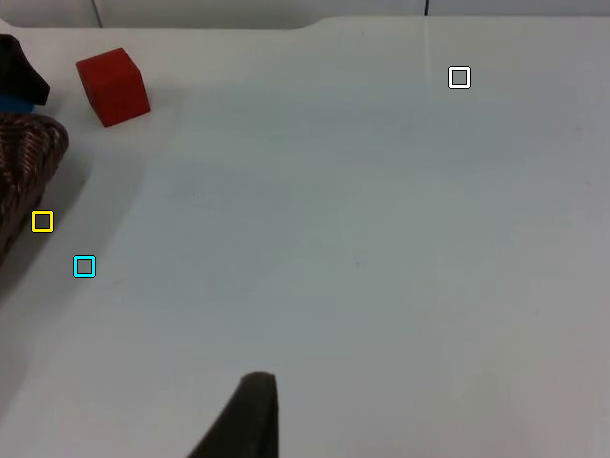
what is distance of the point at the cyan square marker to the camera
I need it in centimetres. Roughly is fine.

49 cm

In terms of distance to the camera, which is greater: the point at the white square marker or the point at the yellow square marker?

the point at the white square marker

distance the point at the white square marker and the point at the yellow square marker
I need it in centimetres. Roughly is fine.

43 cm

